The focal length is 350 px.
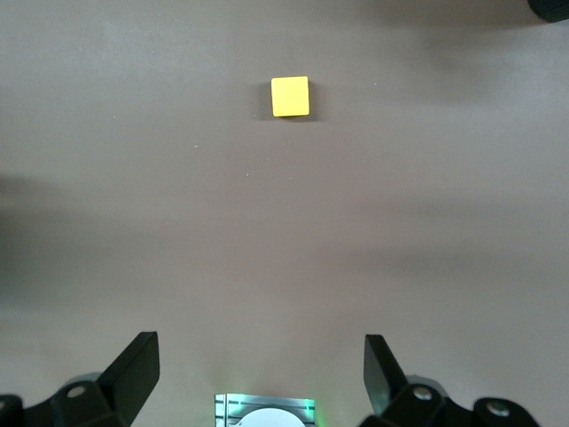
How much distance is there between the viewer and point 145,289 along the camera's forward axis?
61.2 cm

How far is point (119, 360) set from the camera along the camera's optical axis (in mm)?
125

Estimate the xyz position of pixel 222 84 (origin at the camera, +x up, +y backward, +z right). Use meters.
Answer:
(0.188, -0.512, -0.091)

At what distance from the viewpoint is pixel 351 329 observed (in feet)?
2.025

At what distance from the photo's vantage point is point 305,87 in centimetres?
46.8

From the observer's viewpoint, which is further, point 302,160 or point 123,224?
point 123,224

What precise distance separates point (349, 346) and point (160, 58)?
565 mm

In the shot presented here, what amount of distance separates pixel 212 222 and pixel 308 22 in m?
0.329

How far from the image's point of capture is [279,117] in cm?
52.2

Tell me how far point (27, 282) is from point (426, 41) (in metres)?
0.759

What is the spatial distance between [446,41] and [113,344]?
2.447ft

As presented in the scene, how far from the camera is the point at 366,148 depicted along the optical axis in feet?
1.738

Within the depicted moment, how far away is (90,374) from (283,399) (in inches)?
14.75

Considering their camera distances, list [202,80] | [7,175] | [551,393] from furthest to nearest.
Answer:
1. [551,393]
2. [7,175]
3. [202,80]

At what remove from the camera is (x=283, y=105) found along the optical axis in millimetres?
476

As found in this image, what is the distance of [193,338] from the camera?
63.6cm

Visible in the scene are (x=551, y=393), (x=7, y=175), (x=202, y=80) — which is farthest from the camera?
(x=551, y=393)

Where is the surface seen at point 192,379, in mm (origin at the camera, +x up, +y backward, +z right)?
(-316, -662, -176)

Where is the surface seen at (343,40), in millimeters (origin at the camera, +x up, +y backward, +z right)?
(243, -489, 83)

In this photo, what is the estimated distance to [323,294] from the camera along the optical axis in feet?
1.968

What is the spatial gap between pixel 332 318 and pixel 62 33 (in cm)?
60.8

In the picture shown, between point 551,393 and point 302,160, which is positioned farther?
point 551,393

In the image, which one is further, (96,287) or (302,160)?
(96,287)
